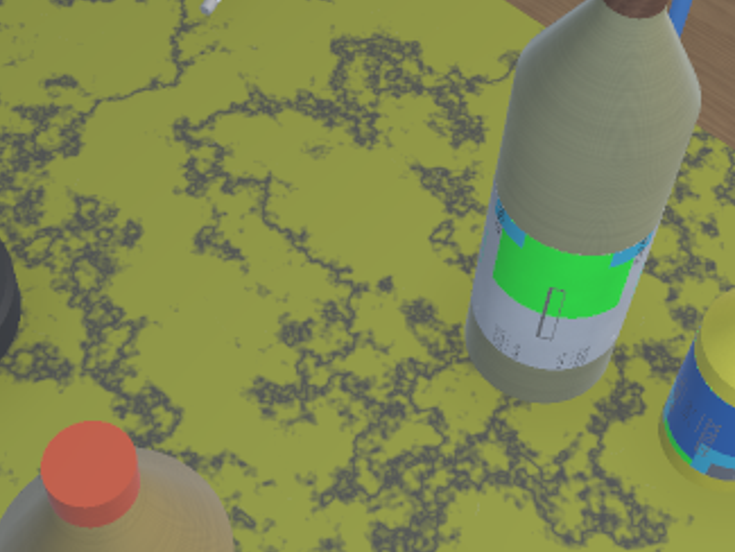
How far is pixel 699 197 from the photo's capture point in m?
0.929

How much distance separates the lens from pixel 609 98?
634 millimetres

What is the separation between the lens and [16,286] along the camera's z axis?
84.6cm

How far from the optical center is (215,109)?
949 mm

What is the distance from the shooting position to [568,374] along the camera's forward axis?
81.7 centimetres

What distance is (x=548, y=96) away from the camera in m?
0.649

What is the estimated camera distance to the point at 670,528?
80.7 cm

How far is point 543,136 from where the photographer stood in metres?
0.656
